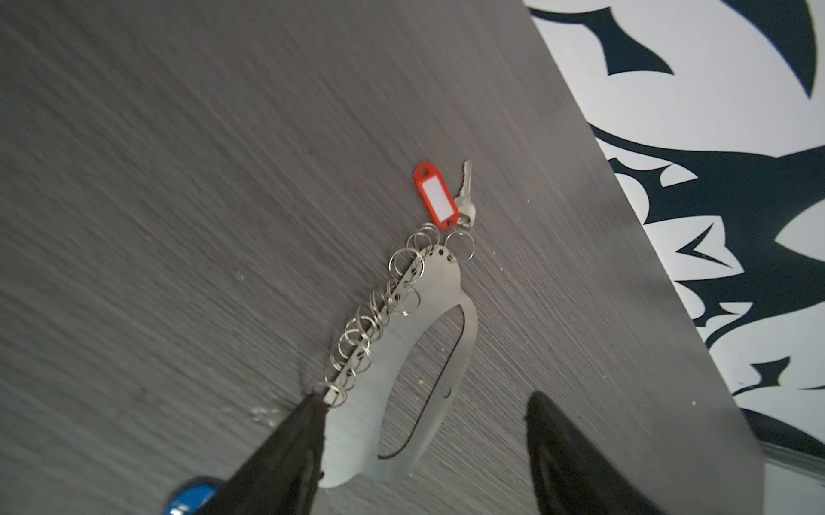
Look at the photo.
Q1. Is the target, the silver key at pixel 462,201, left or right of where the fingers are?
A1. right

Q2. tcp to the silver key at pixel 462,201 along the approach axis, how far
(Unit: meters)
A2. about 0.164 m

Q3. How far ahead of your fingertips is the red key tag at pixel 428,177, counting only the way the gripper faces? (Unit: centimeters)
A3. about 15.2 cm

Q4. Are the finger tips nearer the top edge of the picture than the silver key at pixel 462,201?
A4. no

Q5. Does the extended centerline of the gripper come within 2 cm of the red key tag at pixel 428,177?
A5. no

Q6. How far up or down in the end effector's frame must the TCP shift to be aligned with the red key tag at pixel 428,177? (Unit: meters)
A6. 0.034 m up

